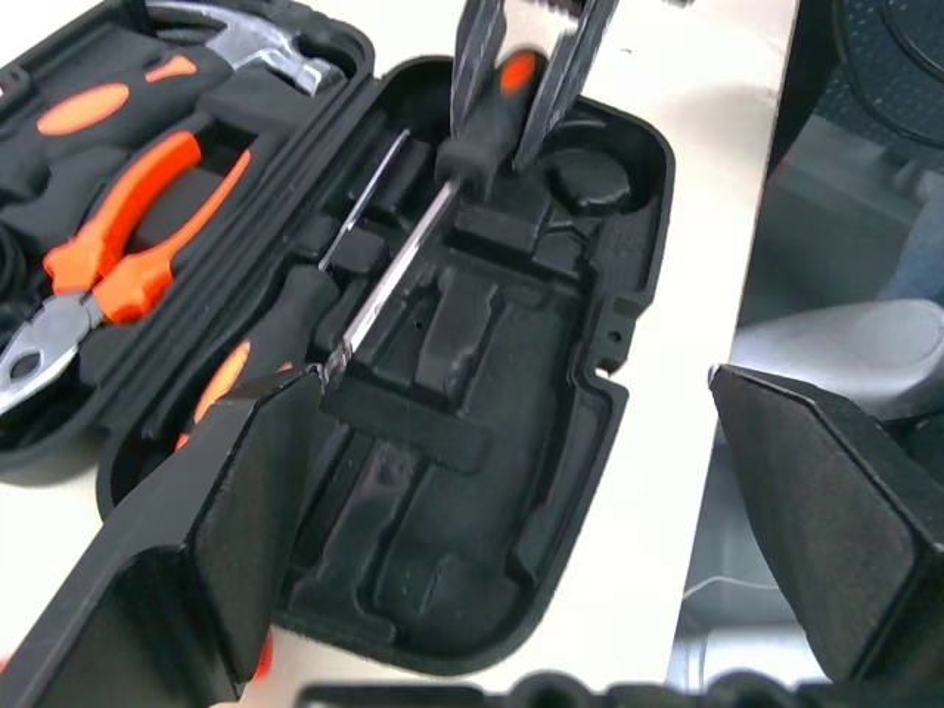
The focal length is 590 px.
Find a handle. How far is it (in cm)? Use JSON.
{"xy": [469, 158], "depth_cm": 22.4}
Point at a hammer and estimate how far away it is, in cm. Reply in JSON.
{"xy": [123, 111], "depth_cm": 23.7}
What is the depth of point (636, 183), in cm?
26.1
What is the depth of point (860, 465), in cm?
6.6
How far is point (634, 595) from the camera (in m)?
0.188
